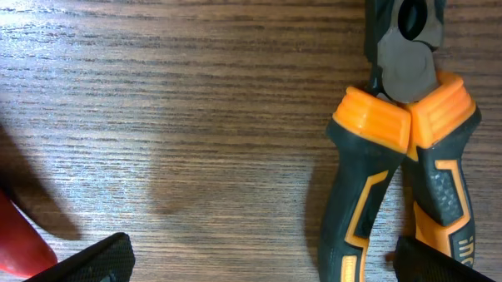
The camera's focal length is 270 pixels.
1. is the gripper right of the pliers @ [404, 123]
no
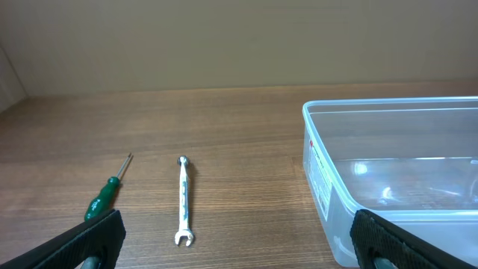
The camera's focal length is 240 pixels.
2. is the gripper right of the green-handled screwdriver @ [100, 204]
yes
